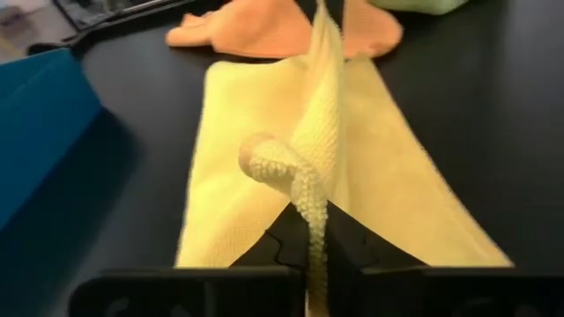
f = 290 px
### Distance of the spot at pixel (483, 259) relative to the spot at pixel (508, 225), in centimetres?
Around 2.4 cm

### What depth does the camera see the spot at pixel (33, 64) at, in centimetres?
Around 30.7 cm

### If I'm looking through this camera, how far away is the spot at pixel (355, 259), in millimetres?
Around 62 mm

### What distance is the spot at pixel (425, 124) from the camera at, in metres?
Around 0.187 m

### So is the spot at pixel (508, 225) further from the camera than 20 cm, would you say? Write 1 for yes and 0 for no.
0

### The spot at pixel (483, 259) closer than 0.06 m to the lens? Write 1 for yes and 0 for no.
0

